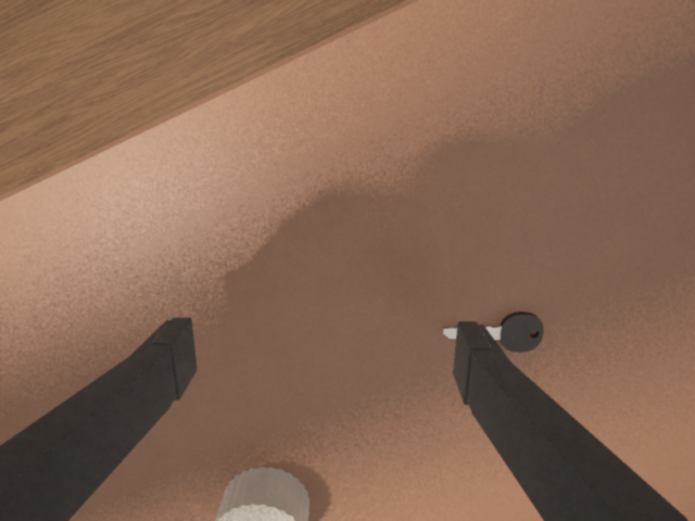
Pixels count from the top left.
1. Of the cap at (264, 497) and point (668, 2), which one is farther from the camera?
I think the cap at (264, 497).
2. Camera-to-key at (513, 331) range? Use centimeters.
Around 20.6 cm.
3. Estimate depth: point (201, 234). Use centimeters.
It's about 19.6 cm away.
